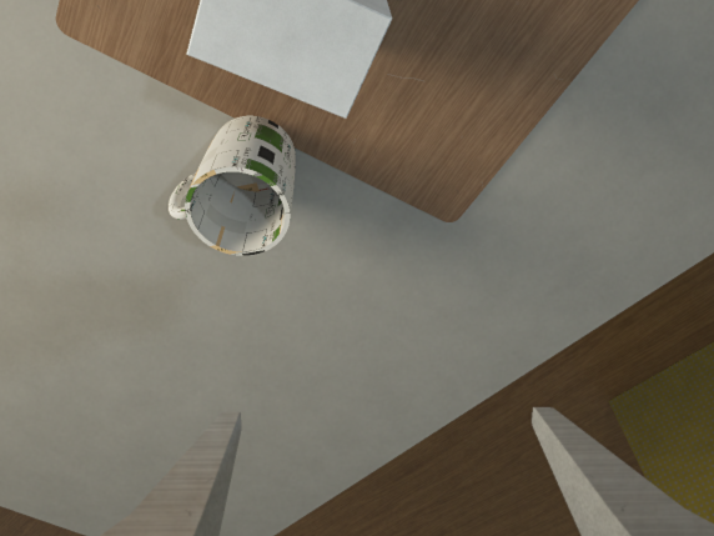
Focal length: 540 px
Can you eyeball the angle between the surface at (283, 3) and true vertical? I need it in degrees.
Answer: 90
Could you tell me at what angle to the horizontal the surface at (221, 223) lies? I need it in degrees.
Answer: 90
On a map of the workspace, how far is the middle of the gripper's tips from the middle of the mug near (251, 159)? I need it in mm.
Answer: 156
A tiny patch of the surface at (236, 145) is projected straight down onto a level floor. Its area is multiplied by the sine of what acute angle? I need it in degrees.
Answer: 1
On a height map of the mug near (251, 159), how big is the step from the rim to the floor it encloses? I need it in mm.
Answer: 96
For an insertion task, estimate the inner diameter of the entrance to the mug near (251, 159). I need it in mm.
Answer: 76
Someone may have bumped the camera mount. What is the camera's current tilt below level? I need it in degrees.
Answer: 51
